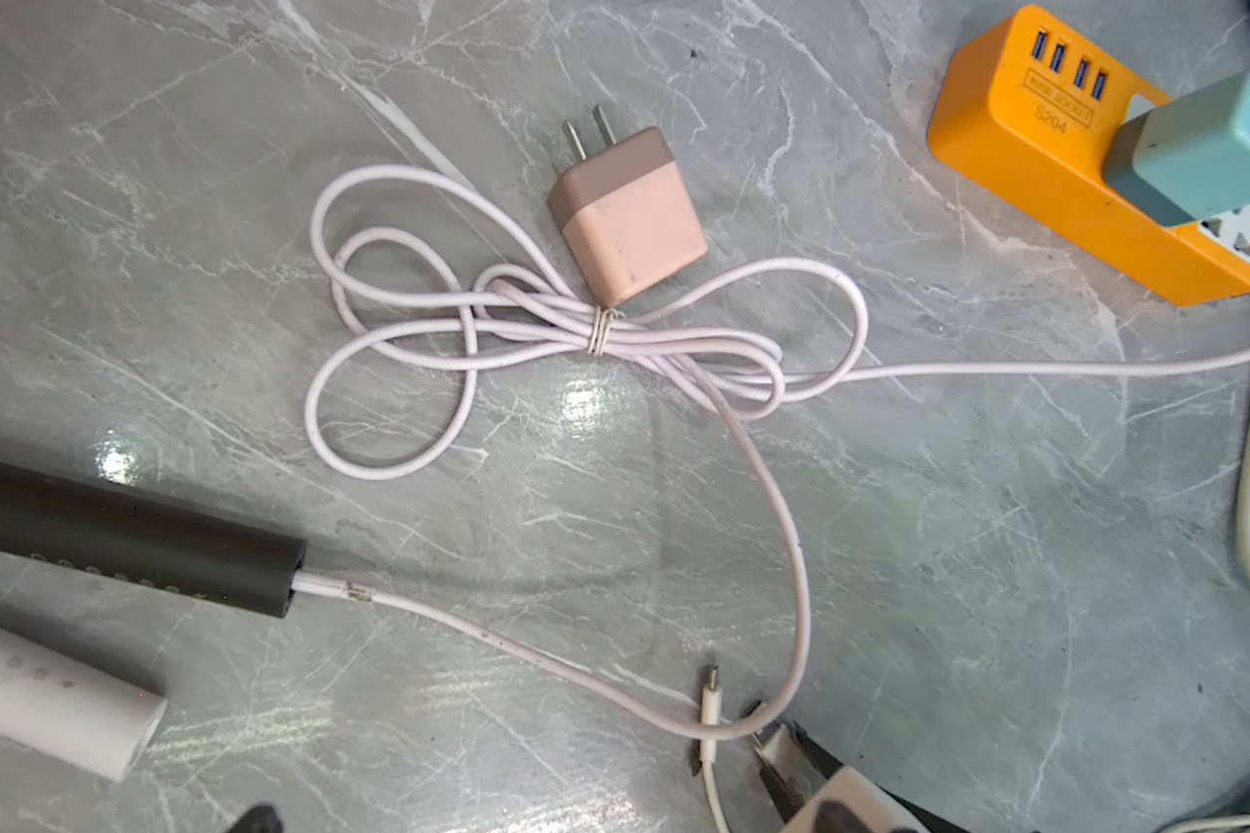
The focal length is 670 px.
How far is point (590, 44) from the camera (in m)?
0.252
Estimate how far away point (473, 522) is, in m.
0.243
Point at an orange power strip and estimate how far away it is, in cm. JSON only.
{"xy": [1037, 101], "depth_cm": 25.9}
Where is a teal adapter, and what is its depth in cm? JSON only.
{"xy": [1208, 155], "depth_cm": 23.4}
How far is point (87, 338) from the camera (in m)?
0.216
